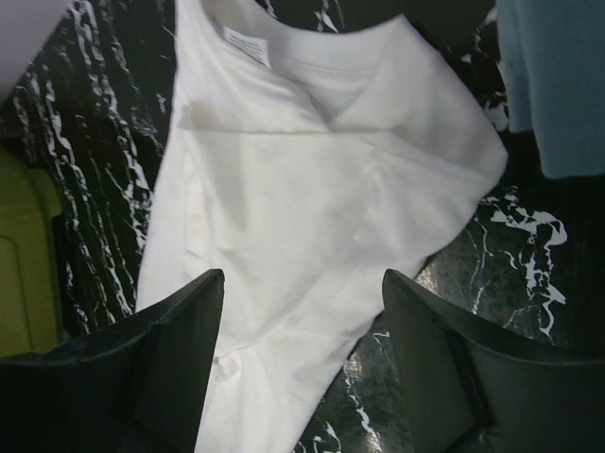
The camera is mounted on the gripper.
Let me check the distance from the spot at pixel (300, 197) to the spot at pixel (494, 62). Report lengths in centimeters. A rough figure will do. Answer: 13
For the spot at pixel (470, 348) and the spot at pixel (217, 314), which is farther from the camera? Answer: spot at pixel (217, 314)
I'd like the distance from the camera to the spot at pixel (300, 197). Report lengths in centimeters. A rough figure will do. Answer: 23
The spot at pixel (456, 286) — depth in centimeters? A rough figure will do. Answer: 20
Would you say the spot at pixel (498, 145) lies more than 8 cm from where the camera is? Answer: Yes.
Could you work out the distance between the spot at pixel (456, 286) and the spot at pixel (217, 314) in centimeters? A rough figure will do. Answer: 13
